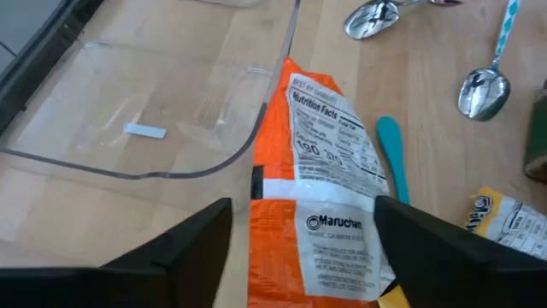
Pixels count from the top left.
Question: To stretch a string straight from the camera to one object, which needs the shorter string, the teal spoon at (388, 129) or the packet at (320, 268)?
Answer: the packet

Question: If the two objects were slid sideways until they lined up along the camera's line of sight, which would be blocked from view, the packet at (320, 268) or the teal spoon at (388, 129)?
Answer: the teal spoon

